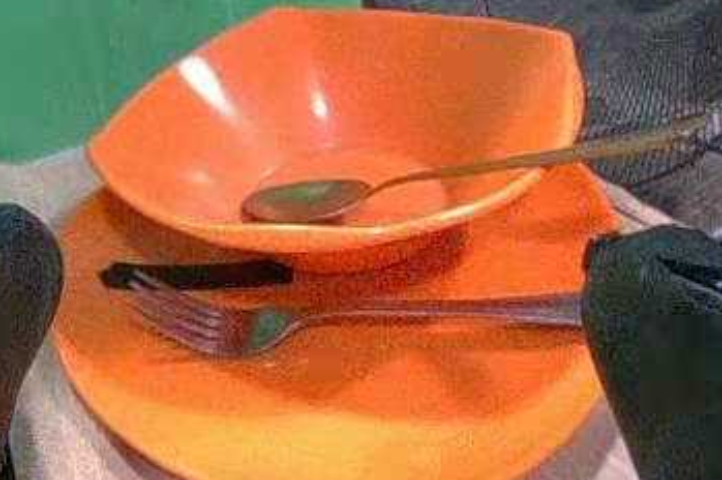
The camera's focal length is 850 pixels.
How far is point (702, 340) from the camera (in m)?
0.077
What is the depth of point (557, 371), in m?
0.256
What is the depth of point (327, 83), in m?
0.372
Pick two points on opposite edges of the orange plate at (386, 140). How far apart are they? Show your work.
Actual size ≈ 16.6 cm
Edges: (98, 134), (559, 145)
Apparent size = √((559 - 98)² + (145 - 134)²) = 461 px
